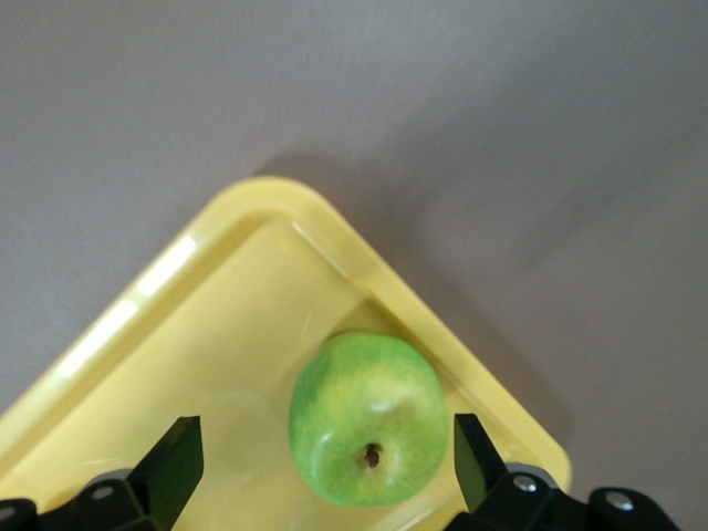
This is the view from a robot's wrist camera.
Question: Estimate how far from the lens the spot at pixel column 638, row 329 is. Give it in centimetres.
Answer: About 25.3 cm

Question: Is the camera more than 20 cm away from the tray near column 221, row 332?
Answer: Yes

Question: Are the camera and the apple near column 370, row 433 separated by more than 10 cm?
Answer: Yes

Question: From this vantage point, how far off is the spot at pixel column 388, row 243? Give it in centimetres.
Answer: About 23.1 cm

